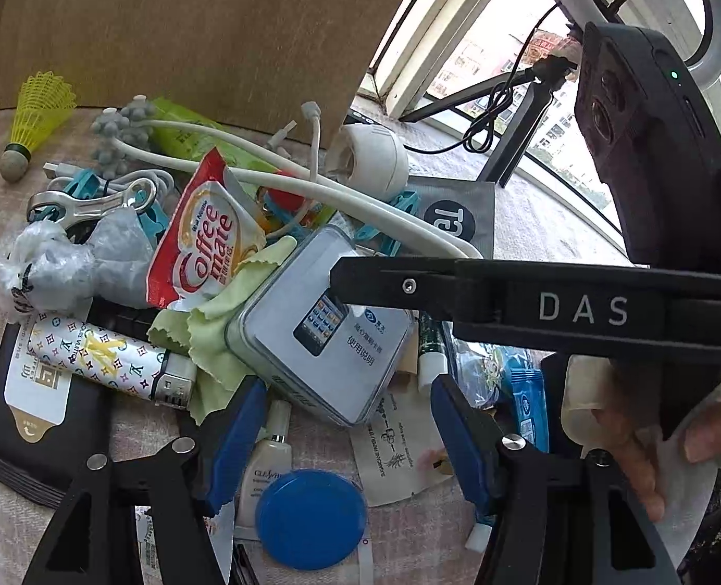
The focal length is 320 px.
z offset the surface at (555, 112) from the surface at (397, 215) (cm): 20
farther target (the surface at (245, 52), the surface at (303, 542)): surface at (245, 52)
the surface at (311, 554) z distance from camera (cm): 10
